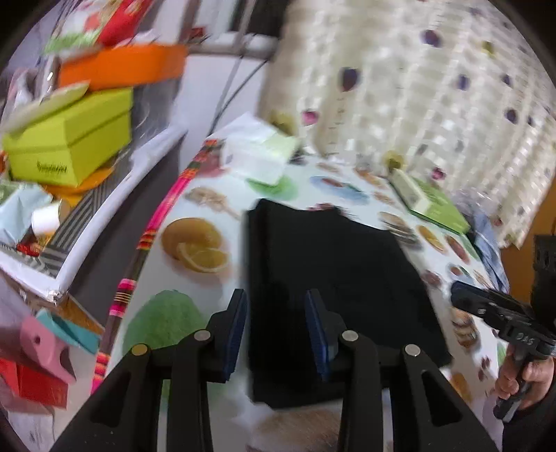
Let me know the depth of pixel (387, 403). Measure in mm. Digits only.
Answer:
126
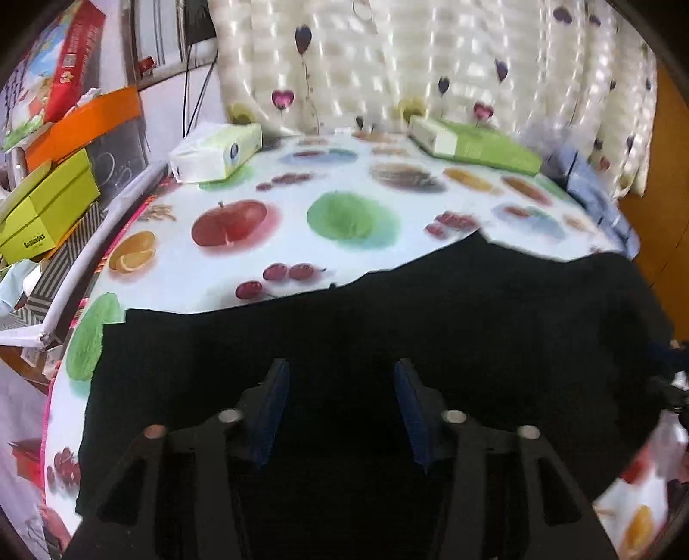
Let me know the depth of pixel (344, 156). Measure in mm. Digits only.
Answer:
360
